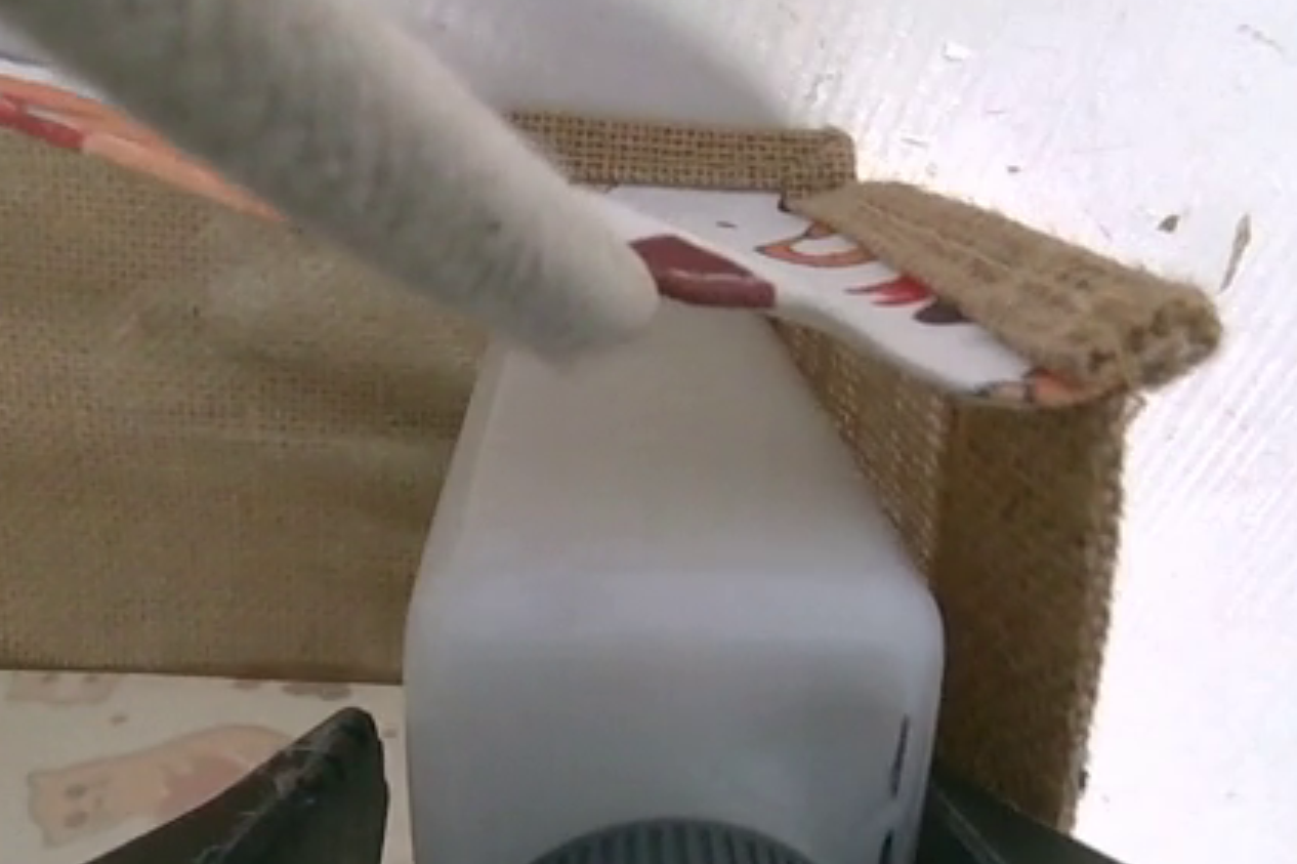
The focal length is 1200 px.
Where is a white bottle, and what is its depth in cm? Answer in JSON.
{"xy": [665, 653], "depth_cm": 9.8}
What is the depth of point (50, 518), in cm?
25.8
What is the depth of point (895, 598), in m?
0.100
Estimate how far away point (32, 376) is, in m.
0.244
